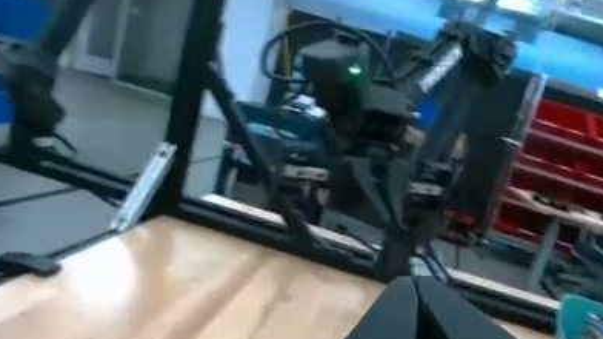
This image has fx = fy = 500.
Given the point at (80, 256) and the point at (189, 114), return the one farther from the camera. The more distant is the point at (189, 114).
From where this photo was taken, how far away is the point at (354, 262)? I'd say 70.9 cm.
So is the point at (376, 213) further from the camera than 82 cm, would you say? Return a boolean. False
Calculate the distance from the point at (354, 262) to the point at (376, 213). Around 27.5 cm, point to point.
